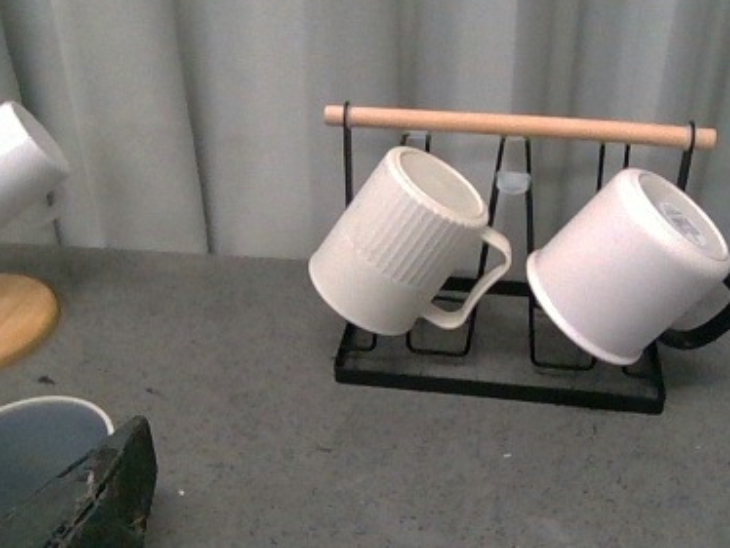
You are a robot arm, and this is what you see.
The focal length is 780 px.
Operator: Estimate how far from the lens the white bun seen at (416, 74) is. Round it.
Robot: Not found.
Operator: What is the depth value of the black rack seen at (504, 352)? Round it.
Robot: 57 cm.
Operator: What distance is there between the surface at (307, 32) and the surface at (161, 457)? Round it.
Robot: 32 cm.
